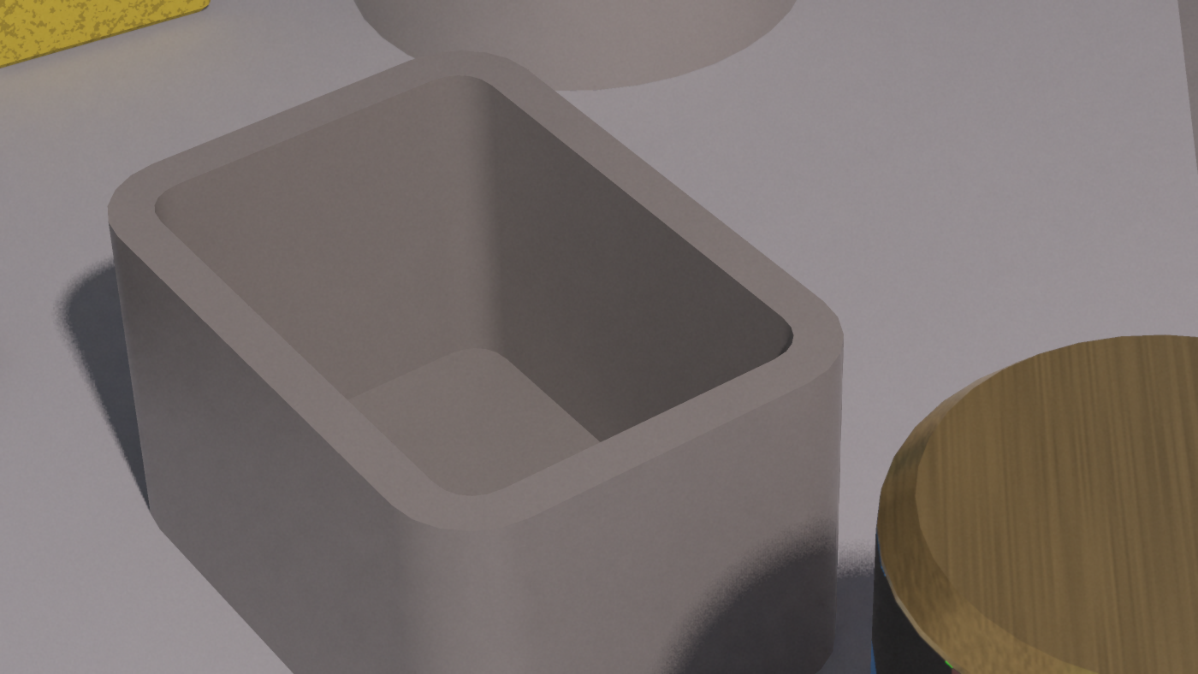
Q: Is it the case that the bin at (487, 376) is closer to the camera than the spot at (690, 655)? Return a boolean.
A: false
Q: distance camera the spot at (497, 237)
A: Estimated at 552mm.
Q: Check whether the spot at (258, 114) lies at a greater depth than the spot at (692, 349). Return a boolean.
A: true
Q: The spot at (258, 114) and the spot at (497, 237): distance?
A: approx 98mm
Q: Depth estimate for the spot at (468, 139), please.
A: I'd say 543mm.
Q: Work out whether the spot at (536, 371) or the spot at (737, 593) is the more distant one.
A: Farther: the spot at (536, 371)
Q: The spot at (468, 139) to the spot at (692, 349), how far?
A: ~59mm
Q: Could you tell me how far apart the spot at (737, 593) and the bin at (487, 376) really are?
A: Close to 92mm.
